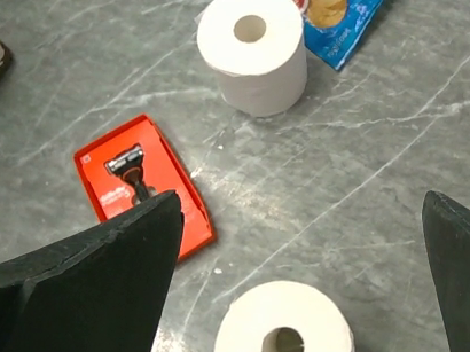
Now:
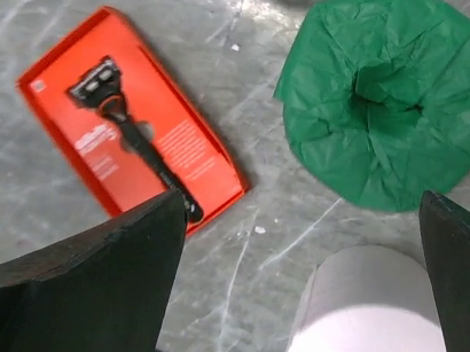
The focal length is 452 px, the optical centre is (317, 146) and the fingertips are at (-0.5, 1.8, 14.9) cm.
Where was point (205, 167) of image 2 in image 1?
[187, 219]
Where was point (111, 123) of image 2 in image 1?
[129, 186]
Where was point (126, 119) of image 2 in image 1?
[140, 184]
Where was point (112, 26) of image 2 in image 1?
[146, 126]
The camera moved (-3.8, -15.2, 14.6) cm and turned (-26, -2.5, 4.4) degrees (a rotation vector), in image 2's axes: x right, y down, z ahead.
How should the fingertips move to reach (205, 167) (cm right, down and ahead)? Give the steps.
Match in image 1: (187, 219)
Lens distortion: small
Without the rotation = (187, 219) rotated by (26, 2.5, -4.4) degrees = (203, 19)
Disparity in y = 19 − 167 = -148 px
Pixels from centre = 19 − 146 = -127 px
Depth = (focal length × move down − pixels from centre × move ahead) ÷ disparity = (452 × (-15.2) − (-127) × 14.6) ÷ (-148) = (-6870.4 − (-1854.2)) ÷ (-148) = -5016.2 ÷ (-148) = 33.9 cm
Right of the camera = (x − centre x) × depth ÷ focal length = (205 − 317) × 33.9 ÷ 452 = -8.4 cm
Down from the camera = (y − centre y) × depth ÷ focal length = (167 − 146) × 33.9 ÷ 452 = 1.6 cm
Offset = (right, down, depth) − fingertips = (-8.4, 1.6, 33.9) − (-0.5, 1.8, 14.9) = (-7.9, -0.2, 19.0) cm
Is that point where the fingertips would close? no
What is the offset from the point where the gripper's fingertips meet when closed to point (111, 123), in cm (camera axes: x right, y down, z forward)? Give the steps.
Match in image 1: (129, 186)
Lens distortion: small
Without the rotation = (129, 186) rotated by (26, 2.5, -4.4) degrees = (137, -11)
Disparity in y = -11 − 123 = -134 px
Pixels from centre = -11 − 146 = -157 px
Depth = (focal length × move down − pixels from centre × move ahead) ÷ disparity = (452 × (-15.2) − (-157) × 14.6) ÷ (-134) = (-6870.4 − (-2292.2)) ÷ (-134) = -4578.2 ÷ (-134) = 34.2 cm
Right of the camera = (x − centre x) × depth ÷ focal length = (111 − 317) × 34.2 ÷ 452 = -15.6 cm
Down from the camera = (y − centre y) × depth ÷ focal length = (123 − 146) × 34.2 ÷ 452 = -1.7 cm
Offset = (right, down, depth) − fingertips = (-15.6, -1.7, 34.2) − (-0.5, 1.8, 14.9) = (-15.1, -3.5, 19.3) cm
Is that point where the fingertips would close? no
